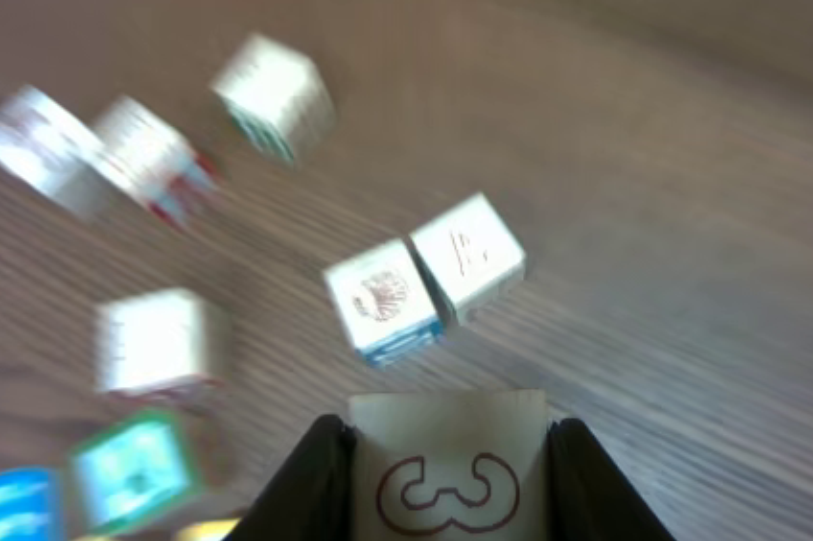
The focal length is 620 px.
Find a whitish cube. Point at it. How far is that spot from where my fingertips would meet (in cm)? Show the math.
Where the fingertips would meet: pixel (470, 452), depth ~ 9.5 cm
Whitish cube: pixel (31, 137), depth ~ 24.4 cm
Forward = object depth - fingertip depth = 24.4 - 9.5 = 14.9 cm
Right of the fingertips ~ -17.4 cm
Down from the fingertips ~ -6.9 cm
Distance = sqrt(forward**2 + right**2 + down**2) = sqrt(14.9**2 + (-17.4)**2 + (-6.9)**2) = 23.9 cm
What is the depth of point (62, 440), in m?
0.228
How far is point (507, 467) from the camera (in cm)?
8.5
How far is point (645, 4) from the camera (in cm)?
28.5
